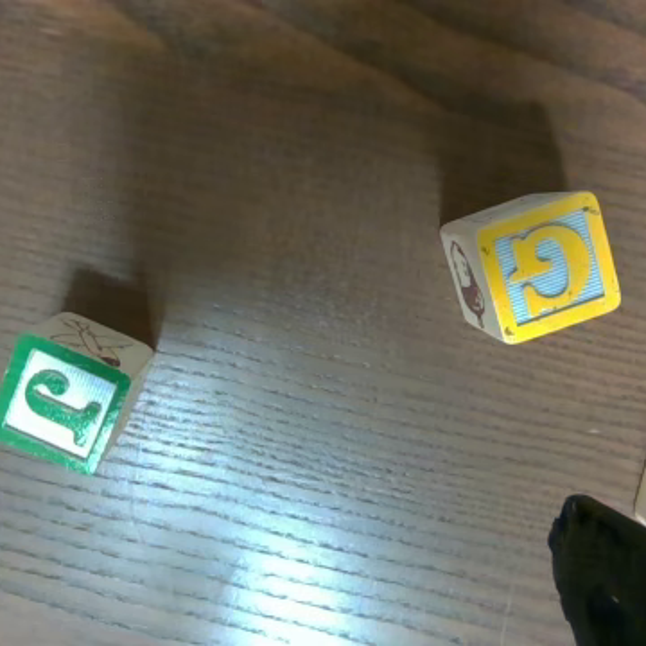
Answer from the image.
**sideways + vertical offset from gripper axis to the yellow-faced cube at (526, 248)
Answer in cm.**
It's 6.3 centimeters to the right and 2.8 centimeters up.

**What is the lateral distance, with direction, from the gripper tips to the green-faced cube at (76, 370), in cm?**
Around 4.6 centimeters to the left.

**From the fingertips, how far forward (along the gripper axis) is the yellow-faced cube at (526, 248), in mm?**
Approx. 61 millimeters.

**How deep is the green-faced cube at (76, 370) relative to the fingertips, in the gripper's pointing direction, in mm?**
53 millimeters forward.

